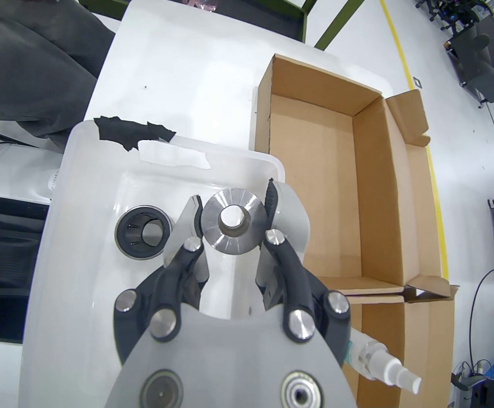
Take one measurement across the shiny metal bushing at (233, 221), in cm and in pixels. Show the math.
True size ~ 4.0 cm
Edge pixels: (222, 252), (245, 190)
Apparent size = sqrt((245 - 222)**2 + (252 - 190)**2) = 66 px
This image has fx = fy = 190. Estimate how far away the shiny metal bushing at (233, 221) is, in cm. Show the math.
Distance from the camera = focal length * true size / apparent size = 190 * 4.0 / 66 = 11.5 cm
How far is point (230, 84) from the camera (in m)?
0.313
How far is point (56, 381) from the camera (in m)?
0.148
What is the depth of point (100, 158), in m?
0.195
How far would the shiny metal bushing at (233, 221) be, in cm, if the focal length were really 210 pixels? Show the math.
Distance from the camera = focal length * true size / apparent size = 210 * 4.0 / 66 = 12.7 cm
